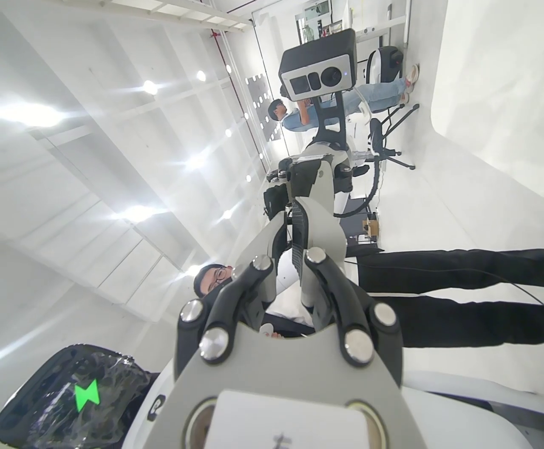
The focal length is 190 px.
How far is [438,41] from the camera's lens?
1498 mm

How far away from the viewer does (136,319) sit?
4.03m

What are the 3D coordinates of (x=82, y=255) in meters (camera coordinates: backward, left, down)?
(-3.413, 3.713, 0.815)

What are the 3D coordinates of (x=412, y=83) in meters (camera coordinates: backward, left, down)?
(-1.972, -1.296, -1.316)

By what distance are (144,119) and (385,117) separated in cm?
486.4

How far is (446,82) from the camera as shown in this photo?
14.05 inches

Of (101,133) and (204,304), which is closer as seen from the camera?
(204,304)

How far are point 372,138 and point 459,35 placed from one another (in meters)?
2.21

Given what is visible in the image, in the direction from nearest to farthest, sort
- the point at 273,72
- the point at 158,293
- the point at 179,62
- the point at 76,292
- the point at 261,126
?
the point at 76,292
the point at 158,293
the point at 179,62
the point at 273,72
the point at 261,126

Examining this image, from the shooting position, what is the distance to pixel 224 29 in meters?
5.91

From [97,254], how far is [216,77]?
19.064ft

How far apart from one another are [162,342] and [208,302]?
17.239 feet

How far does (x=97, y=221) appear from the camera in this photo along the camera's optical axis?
3.60 metres

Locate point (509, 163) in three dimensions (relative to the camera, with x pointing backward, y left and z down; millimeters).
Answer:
(-240, -281, -60)

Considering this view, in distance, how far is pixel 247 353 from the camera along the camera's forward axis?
0.191ft

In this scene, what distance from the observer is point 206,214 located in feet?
17.89

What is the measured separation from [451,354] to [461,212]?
4.721ft

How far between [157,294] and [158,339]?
92.1 cm

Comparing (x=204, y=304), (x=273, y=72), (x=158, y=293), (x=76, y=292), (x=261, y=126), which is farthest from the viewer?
(x=261, y=126)

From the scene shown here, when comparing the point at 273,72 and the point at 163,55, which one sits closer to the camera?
the point at 163,55

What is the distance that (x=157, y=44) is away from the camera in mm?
4586

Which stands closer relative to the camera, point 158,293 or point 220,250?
point 158,293

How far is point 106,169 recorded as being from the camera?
3.73 metres
